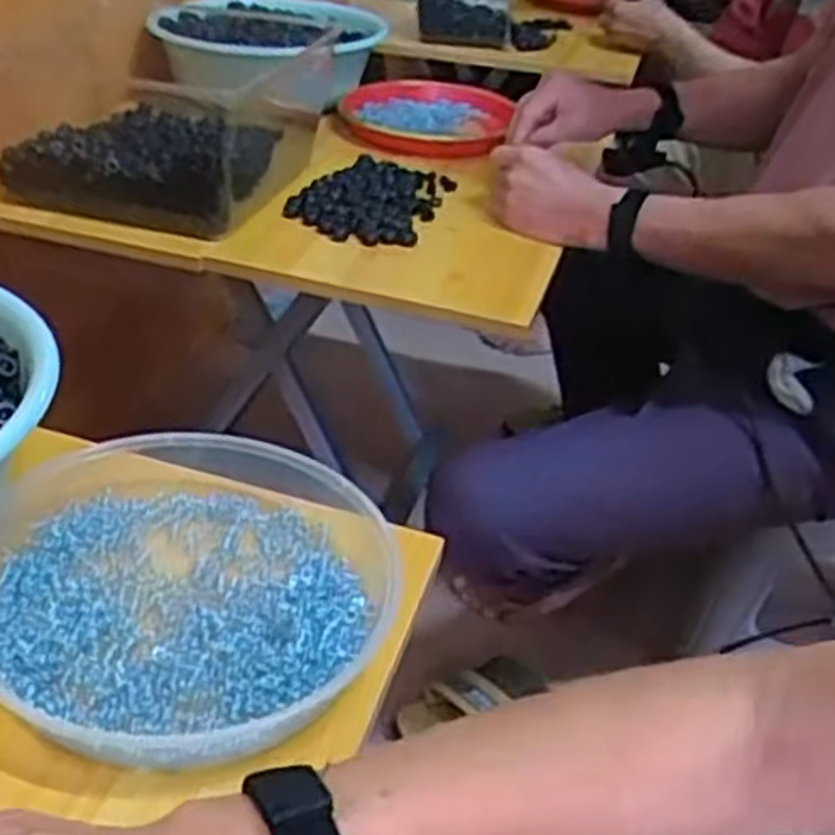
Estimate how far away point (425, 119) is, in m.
1.20
